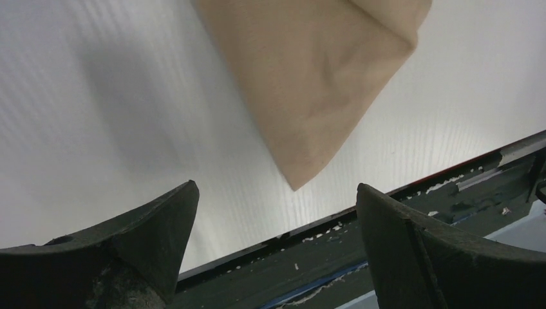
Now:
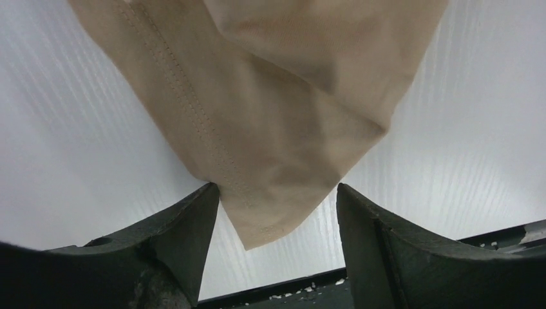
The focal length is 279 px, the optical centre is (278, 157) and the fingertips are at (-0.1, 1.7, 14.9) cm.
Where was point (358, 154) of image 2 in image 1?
[387, 75]
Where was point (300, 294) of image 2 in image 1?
[329, 233]
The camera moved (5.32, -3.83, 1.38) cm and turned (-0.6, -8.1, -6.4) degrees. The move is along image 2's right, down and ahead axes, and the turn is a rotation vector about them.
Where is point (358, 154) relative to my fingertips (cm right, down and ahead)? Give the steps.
Same point in image 1: (387, 75)
Lens distortion: small
With the camera's turn undone = (387, 75) rotated by (0.6, 8.1, 6.4) degrees = (445, 82)
Parallax in x = 445 - 358 = 87 px
Pixels from centre = 445 - 278 = 167 px
Depth = (focal length * move right - pixels from centre * move ahead) / parallax = (279 * 5.32 - 167 * 1.38) / 87 = (1484.28 - 230.46) / 87 = 1253.82 / 87 = 14.4 cm
Right of the camera = (x - centre x) * depth / focal length = (358 - 278) * 14.4 / 279 = 4.1 cm
Down from the camera = (y - centre y) * depth / focal length = (154 - 157) * 14.4 / 279 = -0.2 cm
Offset = (right, down, depth) - fingertips = (4.1, -0.2, 14.4) - (-0.1, 1.7, 14.9) = (4.2, -1.9, -0.5) cm
Between the fingers? maybe
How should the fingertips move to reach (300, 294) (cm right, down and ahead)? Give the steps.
Same point in image 1: (329, 233)
Lens distortion: small
With the camera's turn undone = (329, 233) rotated by (0.6, 8.1, 6.4) degrees = (362, 240)
Parallax in x = 362 - 300 = 62 px
Pixels from centre = 362 - 278 = 84 px
Depth = (focal length * move right - pixels from centre * move ahead) / parallax = (279 * 5.32 - 84 * 1.38) / 62 = (1484.28 - 115.92) / 62 = 1368.36 / 62 = 22.1 cm
Right of the camera: about 1.8 cm
Down from the camera: about 11.0 cm
Offset = (right, down, depth) - fingertips = (1.8, 11.0, 22.1) - (-0.1, 1.7, 14.9) = (1.9, 9.3, 7.2) cm
Between the fingers? no
